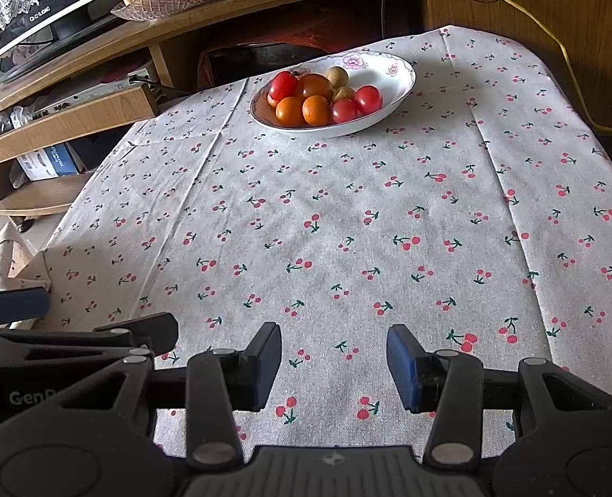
### Please determine whether the point at <510, 415> is closer to the camera than the white flowered bowl @ <398, 71>. (yes/no)
yes

### what depth is the cherry-print tablecloth @ <357, 210> at
A rough figure will do.
The depth is 13 inches.

### depth from camera for the point at <44, 229>
A rough figure will do.
It's roughly 37 inches from the lens.

### Which is at less depth: the point at <480, 261> or the point at <106, 37>?
Looks like the point at <480, 261>.

### What depth does the camera see the point at <411, 213> at? A rough figure will do.
12 inches from the camera.

